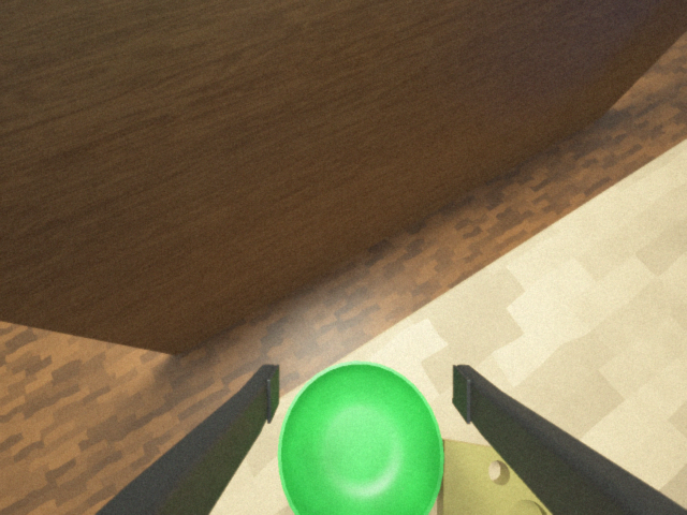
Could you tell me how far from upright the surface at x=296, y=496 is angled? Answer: 29 degrees.
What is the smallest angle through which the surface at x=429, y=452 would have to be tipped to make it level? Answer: 56 degrees.
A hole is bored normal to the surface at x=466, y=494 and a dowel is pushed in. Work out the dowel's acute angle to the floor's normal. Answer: 0 degrees.
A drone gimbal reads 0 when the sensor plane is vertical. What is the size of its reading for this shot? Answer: 67 degrees.
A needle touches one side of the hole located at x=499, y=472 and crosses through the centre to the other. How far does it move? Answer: 1.9 centimeters.
